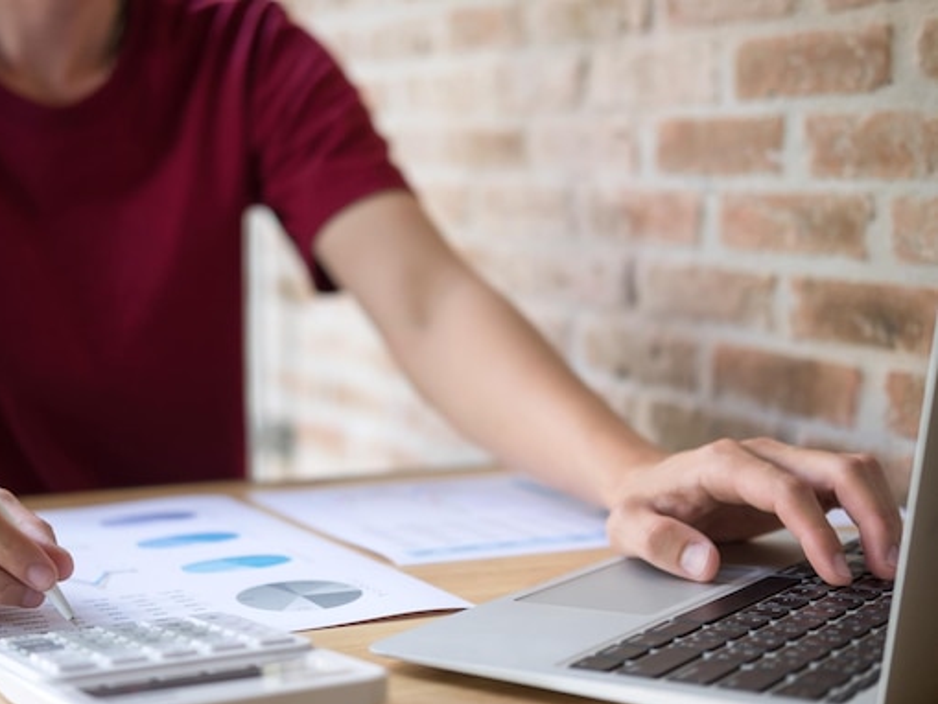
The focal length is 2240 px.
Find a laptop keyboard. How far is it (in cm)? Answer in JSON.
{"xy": [771, 638], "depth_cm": 84.6}
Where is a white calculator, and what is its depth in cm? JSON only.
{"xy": [175, 680], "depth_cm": 78.6}
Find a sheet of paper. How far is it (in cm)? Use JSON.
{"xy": [207, 570], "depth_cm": 100.7}
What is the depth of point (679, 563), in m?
0.959
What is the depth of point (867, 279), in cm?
117.5
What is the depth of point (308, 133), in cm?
133.4
